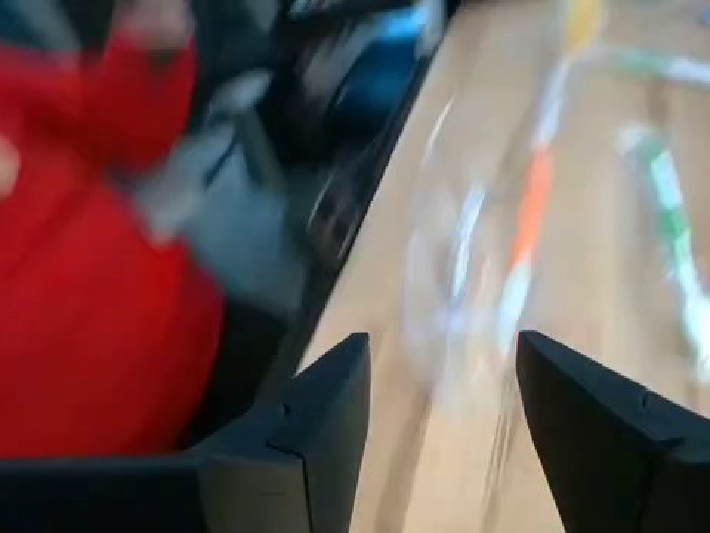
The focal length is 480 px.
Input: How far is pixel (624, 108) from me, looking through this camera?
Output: 36.8 cm.
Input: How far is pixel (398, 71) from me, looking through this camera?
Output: 110.1 cm.
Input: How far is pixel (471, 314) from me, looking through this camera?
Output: 29.6 cm.
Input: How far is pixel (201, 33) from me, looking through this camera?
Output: 109.2 cm.
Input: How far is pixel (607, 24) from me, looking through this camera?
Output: 46.0 cm.
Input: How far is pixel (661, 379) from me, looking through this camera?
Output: 22.6 cm.
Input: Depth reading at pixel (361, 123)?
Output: 115.3 cm.
